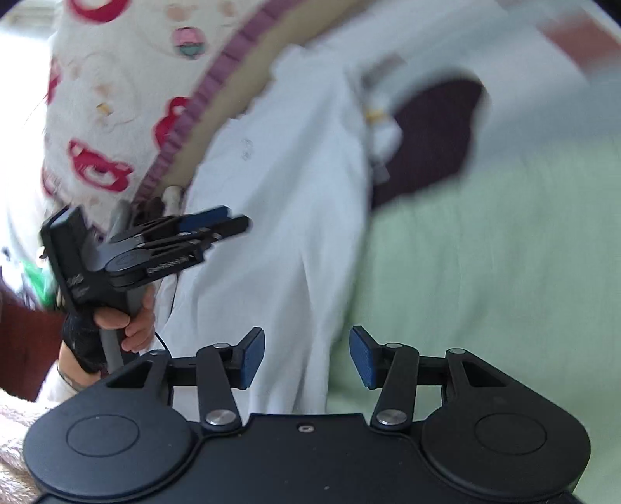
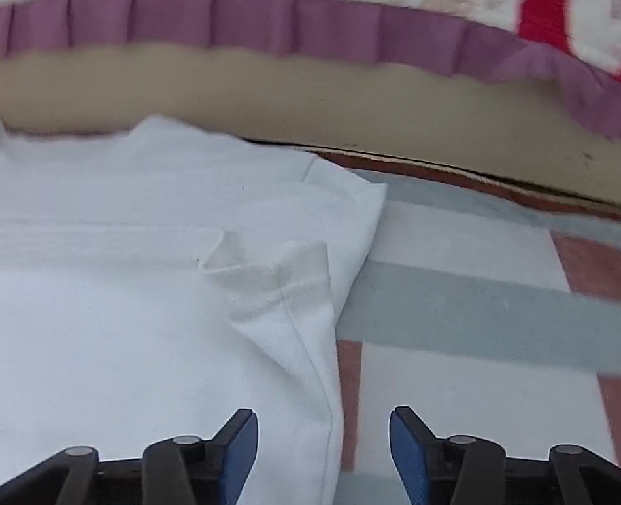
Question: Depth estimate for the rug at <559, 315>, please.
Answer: Approximately 27.1 cm.

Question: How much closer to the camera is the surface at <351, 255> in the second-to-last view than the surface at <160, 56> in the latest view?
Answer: 11.7 cm.

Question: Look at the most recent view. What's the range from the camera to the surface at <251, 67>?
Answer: Approximately 34.5 cm.

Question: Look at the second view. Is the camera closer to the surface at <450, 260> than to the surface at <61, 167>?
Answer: Yep.

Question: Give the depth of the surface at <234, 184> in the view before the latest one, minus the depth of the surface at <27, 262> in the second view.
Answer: 17.2 cm.

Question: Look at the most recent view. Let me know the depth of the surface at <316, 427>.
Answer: Approximately 17.5 cm.

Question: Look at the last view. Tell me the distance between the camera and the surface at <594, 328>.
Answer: Approximately 26.5 cm.

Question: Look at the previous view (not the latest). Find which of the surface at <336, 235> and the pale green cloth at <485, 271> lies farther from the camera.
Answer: The surface at <336, 235>.

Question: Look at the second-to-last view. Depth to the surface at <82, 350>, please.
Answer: Approximately 23.5 cm.

